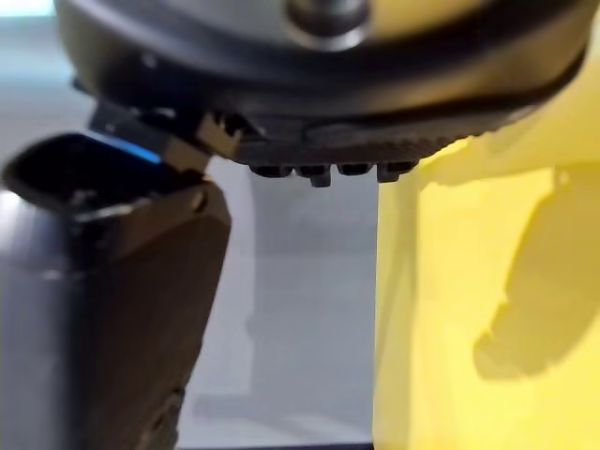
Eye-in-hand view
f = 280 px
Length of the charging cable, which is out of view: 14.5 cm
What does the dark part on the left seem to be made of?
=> It seems to be made of black plastic or coated metal.
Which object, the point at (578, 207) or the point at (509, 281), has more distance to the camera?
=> The point at (509, 281)
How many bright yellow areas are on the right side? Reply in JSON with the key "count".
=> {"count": 1}
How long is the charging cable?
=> 14.5 cm
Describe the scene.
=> This is a blurry close-up with black mechanical parts across the top and down the left side. Behind them is a plain grey surface, with a bright yellow surface on the right that has a shadow on it.
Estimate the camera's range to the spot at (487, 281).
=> 147 mm
